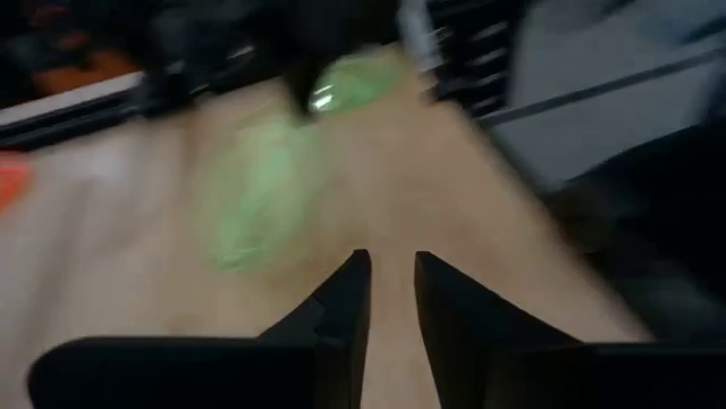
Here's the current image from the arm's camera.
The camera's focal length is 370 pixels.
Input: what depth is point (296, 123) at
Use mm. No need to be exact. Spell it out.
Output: Four hundred seventy-five millimetres
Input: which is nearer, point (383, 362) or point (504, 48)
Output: Point (383, 362)
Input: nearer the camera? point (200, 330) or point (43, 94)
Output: Point (200, 330)
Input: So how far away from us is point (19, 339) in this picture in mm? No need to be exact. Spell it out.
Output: Three hundred twenty-one millimetres
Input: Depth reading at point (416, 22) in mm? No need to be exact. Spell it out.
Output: Five hundred seven millimetres
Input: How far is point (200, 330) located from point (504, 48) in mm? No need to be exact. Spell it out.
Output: Six hundred nineteen millimetres
